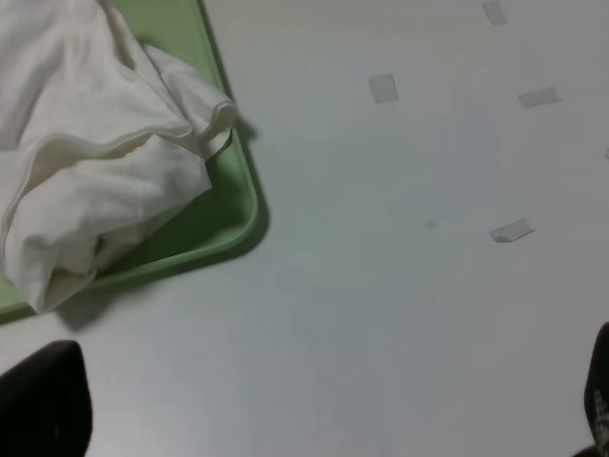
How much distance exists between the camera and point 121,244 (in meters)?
0.406

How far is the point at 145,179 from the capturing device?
382 mm

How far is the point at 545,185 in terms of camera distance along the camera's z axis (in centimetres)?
43.4

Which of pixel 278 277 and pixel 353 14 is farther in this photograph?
pixel 353 14

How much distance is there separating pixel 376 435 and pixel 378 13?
0.370 metres

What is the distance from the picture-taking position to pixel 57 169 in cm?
38.1

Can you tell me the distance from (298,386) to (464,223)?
16.2cm

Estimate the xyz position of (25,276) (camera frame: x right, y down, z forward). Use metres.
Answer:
(-0.167, 0.029, 0.367)

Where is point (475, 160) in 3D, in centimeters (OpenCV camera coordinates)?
(12.7, -5.1, 45.0)

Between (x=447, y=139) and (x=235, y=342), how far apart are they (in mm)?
221

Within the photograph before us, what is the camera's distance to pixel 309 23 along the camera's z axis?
545mm

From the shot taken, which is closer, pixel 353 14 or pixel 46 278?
pixel 46 278

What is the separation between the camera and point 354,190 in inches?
17.46

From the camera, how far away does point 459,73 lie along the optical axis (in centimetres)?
49.8

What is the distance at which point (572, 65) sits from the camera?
49.4 cm

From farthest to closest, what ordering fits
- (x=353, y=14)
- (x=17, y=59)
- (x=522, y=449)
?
1. (x=353, y=14)
2. (x=17, y=59)
3. (x=522, y=449)

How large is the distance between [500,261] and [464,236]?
29 millimetres

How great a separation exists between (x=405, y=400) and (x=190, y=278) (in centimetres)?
16.3

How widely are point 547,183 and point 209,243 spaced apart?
0.245m

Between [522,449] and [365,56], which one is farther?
[365,56]

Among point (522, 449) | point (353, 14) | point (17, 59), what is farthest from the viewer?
point (353, 14)

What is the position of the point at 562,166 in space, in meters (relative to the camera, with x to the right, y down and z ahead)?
(0.188, -0.045, 0.442)

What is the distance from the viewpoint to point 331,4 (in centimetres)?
55.7
